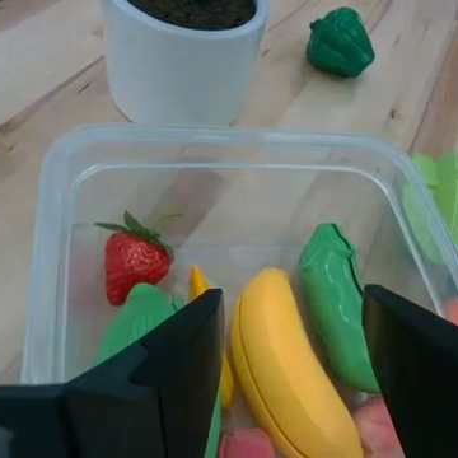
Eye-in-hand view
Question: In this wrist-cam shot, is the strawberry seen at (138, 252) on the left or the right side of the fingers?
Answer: Left, as far as I can tell.

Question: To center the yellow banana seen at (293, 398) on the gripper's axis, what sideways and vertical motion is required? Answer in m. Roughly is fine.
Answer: To line the gripper up with the yellow banana seen at (293, 398) in its own frame, it should move 0.01 m right and 0.06 m down.

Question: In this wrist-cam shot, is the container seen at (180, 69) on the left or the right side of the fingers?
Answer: Left, as far as I can tell.

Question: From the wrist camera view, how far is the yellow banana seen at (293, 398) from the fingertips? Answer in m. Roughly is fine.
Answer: The fingertips are 0.07 m from the yellow banana seen at (293, 398).

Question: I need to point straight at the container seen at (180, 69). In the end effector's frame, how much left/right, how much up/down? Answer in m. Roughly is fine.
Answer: Aligning the claw with the container seen at (180, 69) in the gripper's frame takes 0.05 m left and 0.06 m up.

